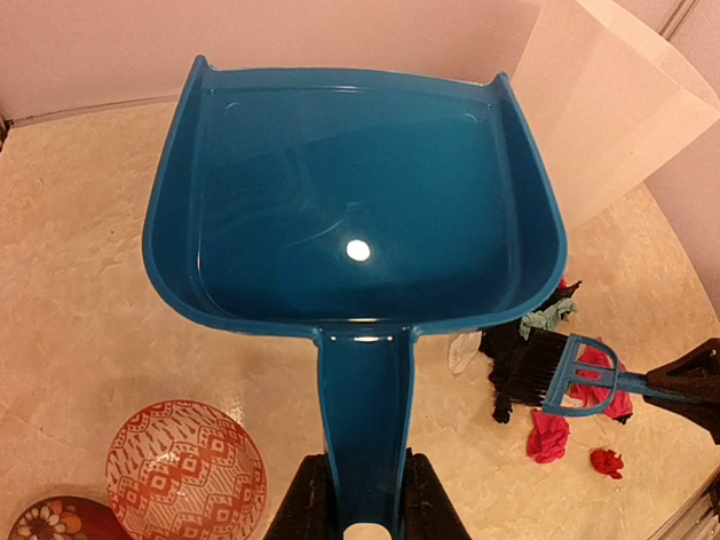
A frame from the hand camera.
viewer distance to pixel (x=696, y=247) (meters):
0.632
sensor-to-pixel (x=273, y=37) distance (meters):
0.477
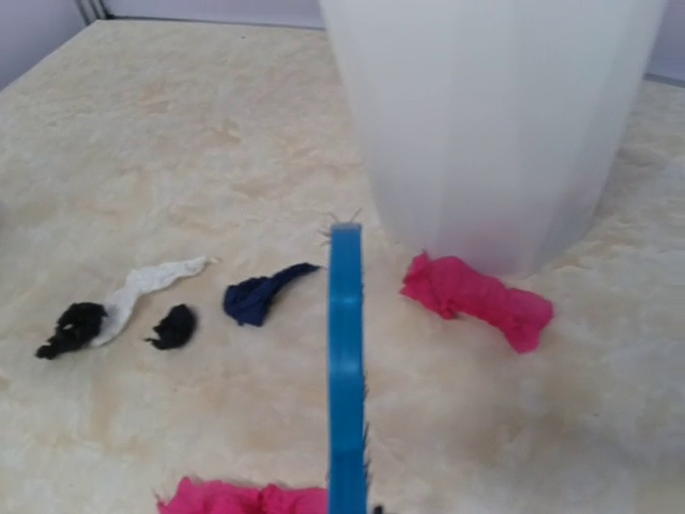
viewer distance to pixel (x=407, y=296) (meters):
0.361
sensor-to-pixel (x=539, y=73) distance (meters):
0.224
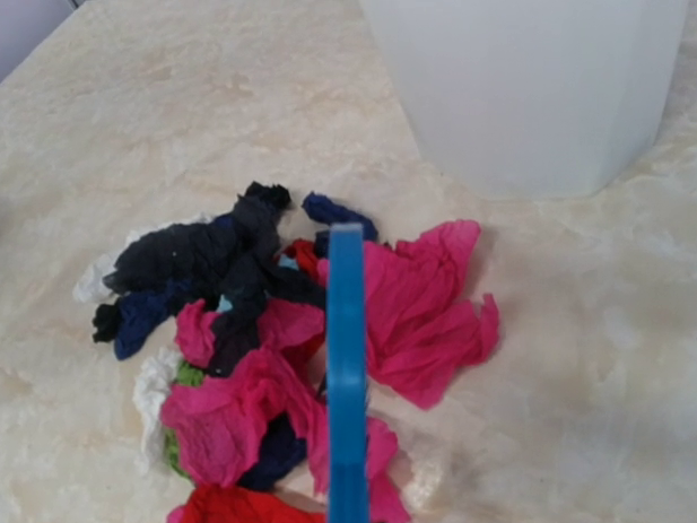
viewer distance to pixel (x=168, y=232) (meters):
0.378
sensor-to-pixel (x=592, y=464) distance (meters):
0.237
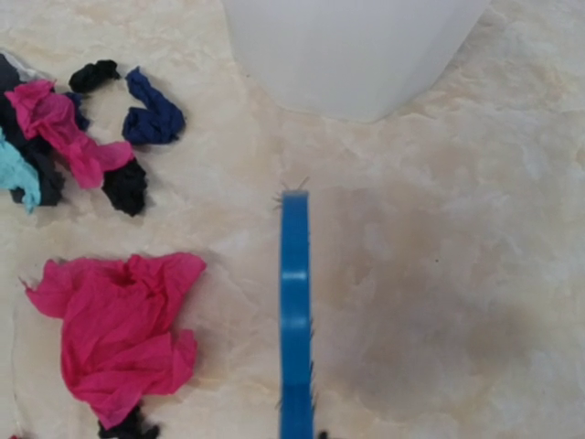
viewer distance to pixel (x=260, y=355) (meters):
0.251
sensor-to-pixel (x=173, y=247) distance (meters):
0.272
